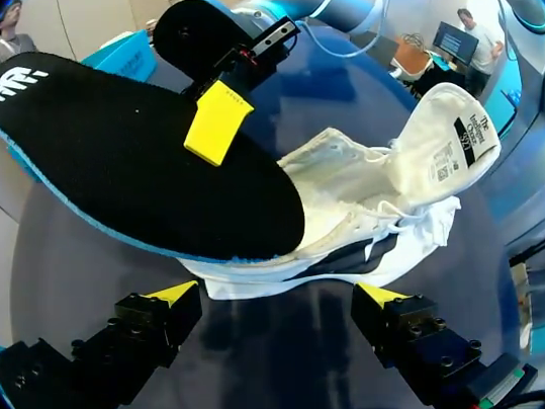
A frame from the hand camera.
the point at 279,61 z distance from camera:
13.9cm.
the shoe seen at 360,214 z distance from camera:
10.4cm.
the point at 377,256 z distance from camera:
15.3cm.
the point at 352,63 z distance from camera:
45.1cm.
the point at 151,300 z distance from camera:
7.2cm.
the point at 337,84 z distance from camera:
37.8cm.
